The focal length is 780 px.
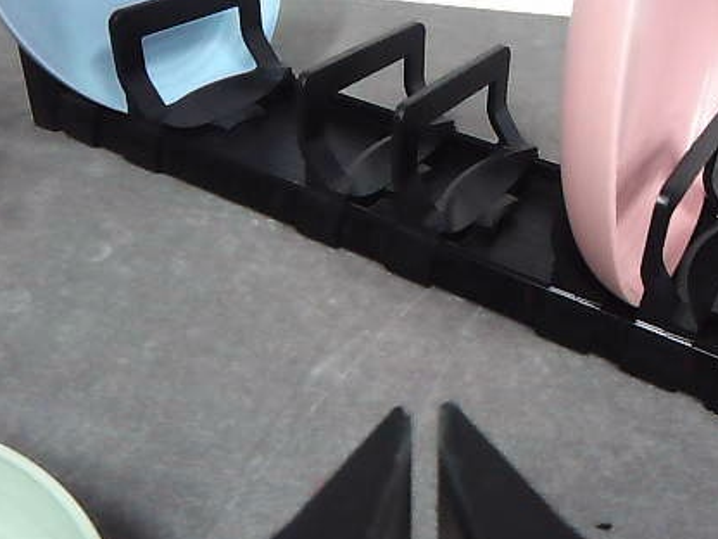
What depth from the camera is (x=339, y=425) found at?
0.917 ft

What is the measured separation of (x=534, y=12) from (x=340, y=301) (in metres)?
0.450

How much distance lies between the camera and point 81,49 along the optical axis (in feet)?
1.367

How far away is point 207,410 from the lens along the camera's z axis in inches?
11.20

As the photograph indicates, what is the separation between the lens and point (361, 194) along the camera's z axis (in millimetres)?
368

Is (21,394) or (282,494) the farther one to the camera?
(21,394)

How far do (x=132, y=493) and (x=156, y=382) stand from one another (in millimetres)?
49

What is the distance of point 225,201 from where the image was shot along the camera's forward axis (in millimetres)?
399

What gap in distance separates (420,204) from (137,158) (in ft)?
0.540

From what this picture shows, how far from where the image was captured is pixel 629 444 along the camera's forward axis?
0.902ft

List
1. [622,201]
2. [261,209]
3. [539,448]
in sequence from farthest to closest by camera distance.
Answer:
[261,209], [622,201], [539,448]

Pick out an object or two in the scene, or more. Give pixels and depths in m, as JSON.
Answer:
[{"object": "pink plate", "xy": [658, 59], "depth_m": 0.342}, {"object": "black dish rack", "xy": [425, 202], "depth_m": 0.354}]

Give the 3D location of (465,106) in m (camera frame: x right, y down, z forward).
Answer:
(0.069, -0.107, 0.503)

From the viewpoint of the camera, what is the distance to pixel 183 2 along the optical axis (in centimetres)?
42.2

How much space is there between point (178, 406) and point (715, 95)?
0.289 m

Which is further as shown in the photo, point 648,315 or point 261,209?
point 261,209

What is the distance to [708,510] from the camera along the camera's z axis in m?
0.252

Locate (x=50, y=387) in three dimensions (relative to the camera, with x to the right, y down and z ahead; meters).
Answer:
(-0.109, 0.042, 0.291)
